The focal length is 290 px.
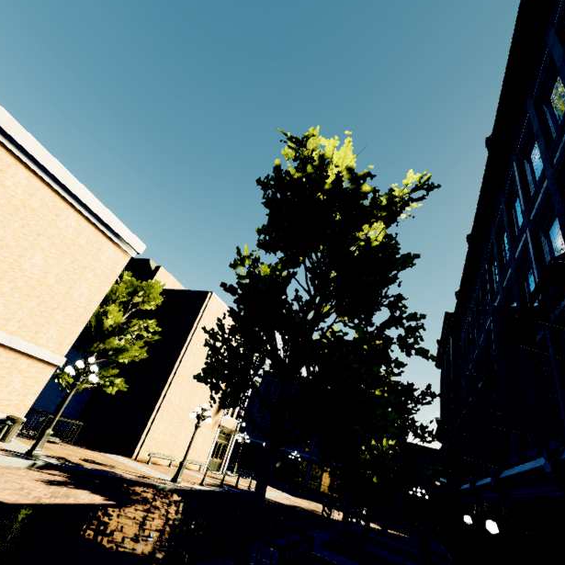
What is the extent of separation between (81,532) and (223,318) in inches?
210

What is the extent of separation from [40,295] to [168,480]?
10253mm

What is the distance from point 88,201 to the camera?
14174 mm

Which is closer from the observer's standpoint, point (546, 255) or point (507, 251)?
point (546, 255)

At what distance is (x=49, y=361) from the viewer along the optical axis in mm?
12969

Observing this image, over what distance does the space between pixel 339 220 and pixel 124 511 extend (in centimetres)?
1024

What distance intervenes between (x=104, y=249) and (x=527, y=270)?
1760cm

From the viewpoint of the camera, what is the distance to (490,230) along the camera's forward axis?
12568mm

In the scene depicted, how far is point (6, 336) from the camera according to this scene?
1163cm

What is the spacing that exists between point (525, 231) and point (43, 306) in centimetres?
1793

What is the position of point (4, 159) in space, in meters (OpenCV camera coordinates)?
(-10.76, -4.76, 11.54)

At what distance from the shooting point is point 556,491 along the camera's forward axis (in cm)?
560

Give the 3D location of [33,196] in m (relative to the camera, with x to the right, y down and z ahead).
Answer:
(-10.39, -3.60, 12.41)

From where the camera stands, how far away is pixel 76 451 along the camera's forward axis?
1414 centimetres

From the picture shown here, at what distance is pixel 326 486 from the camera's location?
35017 mm

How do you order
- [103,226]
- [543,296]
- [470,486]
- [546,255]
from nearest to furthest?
[543,296] → [546,255] → [470,486] → [103,226]

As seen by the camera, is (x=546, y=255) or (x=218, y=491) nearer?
(x=546, y=255)

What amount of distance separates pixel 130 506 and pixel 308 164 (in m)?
11.6

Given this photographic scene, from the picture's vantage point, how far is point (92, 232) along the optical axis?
14.6m

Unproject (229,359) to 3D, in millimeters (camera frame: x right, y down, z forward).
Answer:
(-1079, 1569, 5960)

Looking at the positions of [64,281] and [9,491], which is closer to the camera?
[9,491]

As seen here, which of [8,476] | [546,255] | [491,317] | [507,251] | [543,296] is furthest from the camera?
[491,317]

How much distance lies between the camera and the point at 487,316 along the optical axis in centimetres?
1242
